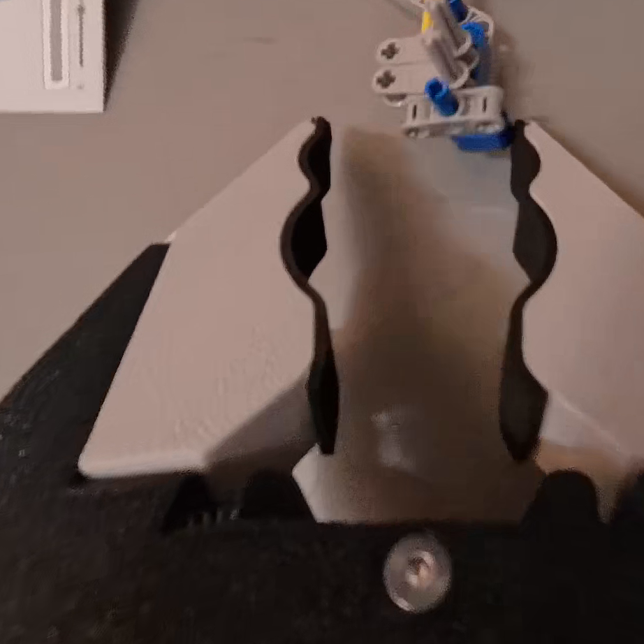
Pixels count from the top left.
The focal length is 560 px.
* **est. distance the point at <2, 181> to the point at <18, 151> (cm):** 1.1
* **est. distance the point at <386, 407> to the point at <514, 274> (cm):** 4.7
* **est. distance the point at <429, 562> to the point at <432, 371> (cm):** 9.1
* **depth reading for the point at <432, 371> (cm):** 14.7
* **the point at <471, 478> distance from viewpoint (cm):** 14.2
* **sensor-to-point at <429, 562> distance (cm):** 5.8
* **camera-to-point at <386, 407> distance (cm):** 15.1
